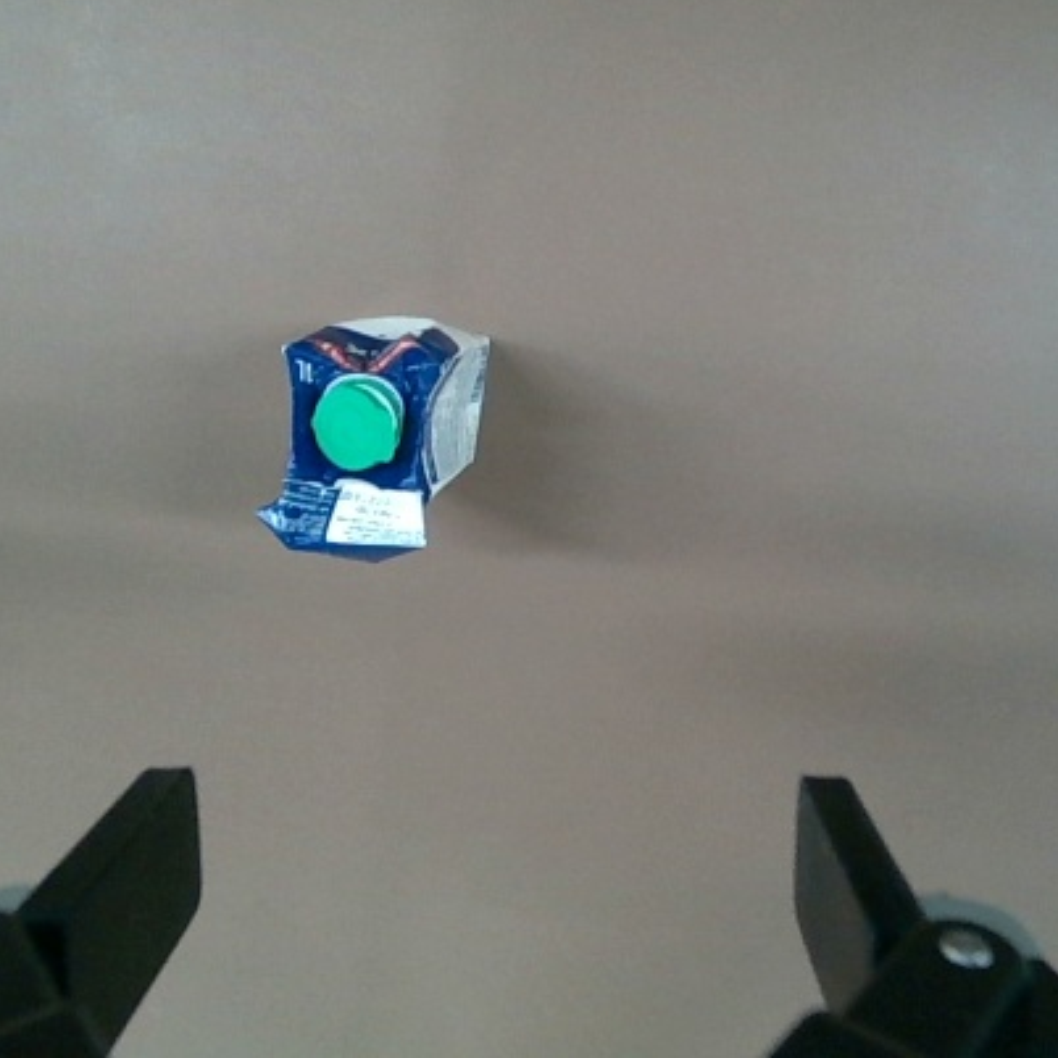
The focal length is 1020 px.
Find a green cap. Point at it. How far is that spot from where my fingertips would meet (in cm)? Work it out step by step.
Where the fingertips would meet: pixel (508, 801), depth ≈ 16.4 cm
Green cap: pixel (359, 430), depth ≈ 35.9 cm
Forward = object depth − fingertip depth = 35.9 − 16.4 = 19.5 cm
Right of the fingertips ≈ -6.5 cm
Down from the fingertips ≈ -6.0 cm
Total distance = √(forward² + right² + down²) = √(19.5² + (-6.5)² + (-6.0)²) = 21.4 cm
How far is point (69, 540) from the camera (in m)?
0.576
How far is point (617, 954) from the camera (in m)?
0.622
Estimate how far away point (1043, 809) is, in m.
0.608
